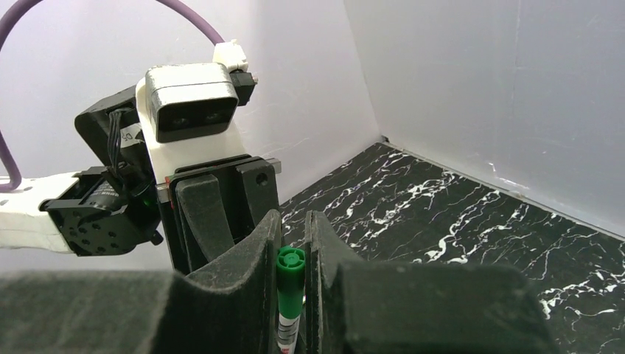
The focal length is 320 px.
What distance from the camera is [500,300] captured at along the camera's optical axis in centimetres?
3.2

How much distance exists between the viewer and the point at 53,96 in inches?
22.67

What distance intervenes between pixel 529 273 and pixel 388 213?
0.271 m

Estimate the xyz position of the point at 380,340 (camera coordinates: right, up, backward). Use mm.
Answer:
(6, -15, -30)

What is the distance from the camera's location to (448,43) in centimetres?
58.7

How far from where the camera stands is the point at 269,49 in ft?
2.369

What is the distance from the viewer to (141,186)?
0.865 ft

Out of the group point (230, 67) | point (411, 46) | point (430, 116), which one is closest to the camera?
point (230, 67)

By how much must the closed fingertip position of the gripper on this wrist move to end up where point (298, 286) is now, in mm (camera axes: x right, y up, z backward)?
(3, -20, 39)

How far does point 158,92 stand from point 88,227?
0.178 metres

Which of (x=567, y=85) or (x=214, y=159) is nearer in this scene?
(x=214, y=159)

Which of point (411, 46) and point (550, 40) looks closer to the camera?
point (550, 40)

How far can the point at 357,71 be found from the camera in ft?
2.782

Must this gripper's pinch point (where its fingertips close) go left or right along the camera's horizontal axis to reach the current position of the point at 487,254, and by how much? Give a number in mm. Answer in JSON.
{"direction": "right", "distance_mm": 297}

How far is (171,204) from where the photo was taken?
18.3cm

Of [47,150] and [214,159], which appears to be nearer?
[214,159]

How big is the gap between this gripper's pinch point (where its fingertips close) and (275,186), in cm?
5.4

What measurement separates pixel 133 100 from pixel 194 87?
0.266 feet

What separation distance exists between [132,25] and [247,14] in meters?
0.224

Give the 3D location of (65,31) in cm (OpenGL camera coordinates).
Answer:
(-43.1, 26.0, -55.2)

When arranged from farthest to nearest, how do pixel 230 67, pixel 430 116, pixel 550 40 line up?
pixel 430 116, pixel 550 40, pixel 230 67

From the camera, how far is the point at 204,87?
0.161 metres

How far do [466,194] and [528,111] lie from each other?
19.3cm

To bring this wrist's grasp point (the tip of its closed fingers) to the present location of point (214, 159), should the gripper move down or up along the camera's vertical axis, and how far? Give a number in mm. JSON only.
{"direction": "up", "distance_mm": 30}

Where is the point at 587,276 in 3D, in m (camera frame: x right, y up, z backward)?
(0.386, -0.135, -0.445)

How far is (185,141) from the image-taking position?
0.615 feet
